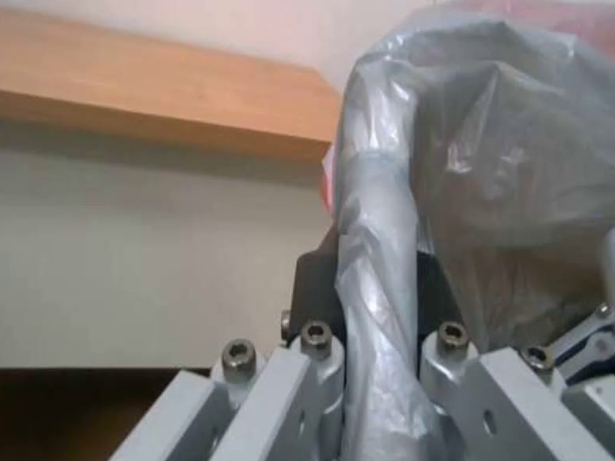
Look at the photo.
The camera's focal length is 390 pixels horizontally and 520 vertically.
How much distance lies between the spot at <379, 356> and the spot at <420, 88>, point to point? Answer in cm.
7.2 centimetres

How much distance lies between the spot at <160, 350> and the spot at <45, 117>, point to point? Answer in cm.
14.8 centimetres

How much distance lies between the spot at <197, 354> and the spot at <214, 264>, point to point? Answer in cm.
6.4 centimetres

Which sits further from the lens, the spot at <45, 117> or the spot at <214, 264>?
The spot at <214, 264>

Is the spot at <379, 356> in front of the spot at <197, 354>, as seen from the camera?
Yes

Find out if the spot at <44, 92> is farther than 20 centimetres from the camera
Yes

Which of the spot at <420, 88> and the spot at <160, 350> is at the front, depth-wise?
The spot at <420, 88>

